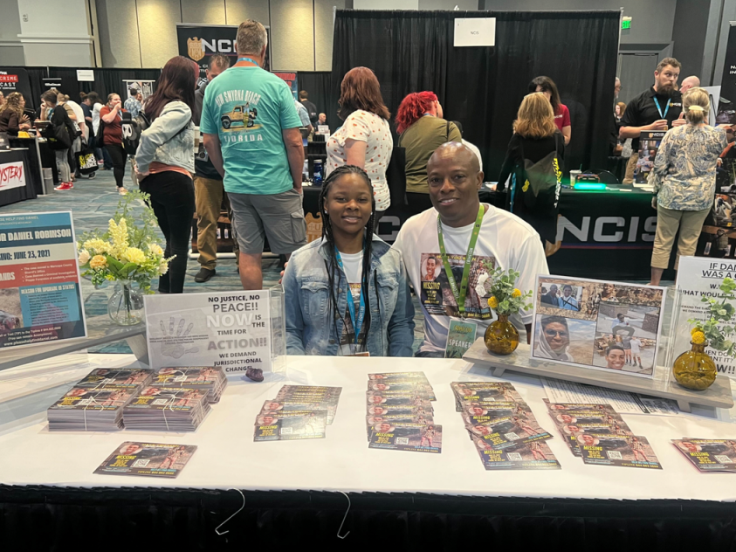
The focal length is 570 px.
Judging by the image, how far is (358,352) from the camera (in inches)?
72.0

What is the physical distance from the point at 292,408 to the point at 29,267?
0.75 meters

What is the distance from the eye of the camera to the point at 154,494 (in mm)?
1054

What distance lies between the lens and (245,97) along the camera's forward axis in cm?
292

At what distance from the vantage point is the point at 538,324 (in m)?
1.47

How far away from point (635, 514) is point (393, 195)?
3427 millimetres

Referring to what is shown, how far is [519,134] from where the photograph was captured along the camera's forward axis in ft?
12.4

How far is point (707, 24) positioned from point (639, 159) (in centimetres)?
588

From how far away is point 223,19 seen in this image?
13.3 m

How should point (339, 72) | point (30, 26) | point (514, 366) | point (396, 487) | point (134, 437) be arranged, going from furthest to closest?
1. point (30, 26)
2. point (339, 72)
3. point (514, 366)
4. point (134, 437)
5. point (396, 487)

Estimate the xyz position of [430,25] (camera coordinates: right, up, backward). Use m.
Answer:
(0.64, 2.54, -5.75)

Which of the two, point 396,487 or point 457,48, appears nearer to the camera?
point 396,487

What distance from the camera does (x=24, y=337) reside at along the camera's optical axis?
1.44 meters

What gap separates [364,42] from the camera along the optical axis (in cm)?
576

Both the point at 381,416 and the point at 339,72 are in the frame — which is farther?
the point at 339,72

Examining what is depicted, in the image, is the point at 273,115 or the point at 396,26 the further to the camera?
the point at 396,26

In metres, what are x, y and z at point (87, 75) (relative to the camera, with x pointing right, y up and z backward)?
(-6.37, 4.56, -13.04)

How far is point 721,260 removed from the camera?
1.38m

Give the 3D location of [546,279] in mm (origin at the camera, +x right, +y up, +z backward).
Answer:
(457, -8, -1446)

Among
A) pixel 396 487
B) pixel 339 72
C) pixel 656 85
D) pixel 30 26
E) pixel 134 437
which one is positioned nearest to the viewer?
pixel 396 487

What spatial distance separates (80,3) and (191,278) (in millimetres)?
11422

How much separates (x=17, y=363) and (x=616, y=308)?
1.46 m

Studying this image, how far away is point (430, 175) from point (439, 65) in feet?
14.6
